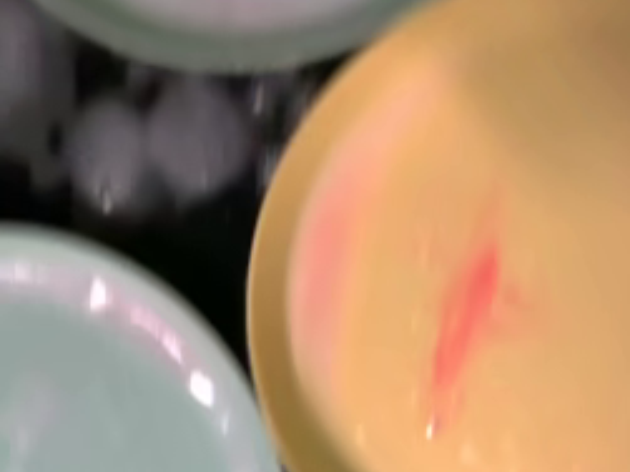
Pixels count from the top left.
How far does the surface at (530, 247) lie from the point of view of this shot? roughly 24.0 cm
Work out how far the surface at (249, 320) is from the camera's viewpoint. roughly 24.0 cm
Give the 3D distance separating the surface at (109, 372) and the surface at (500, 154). roughly 13.6 cm
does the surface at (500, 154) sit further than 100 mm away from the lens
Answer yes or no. yes
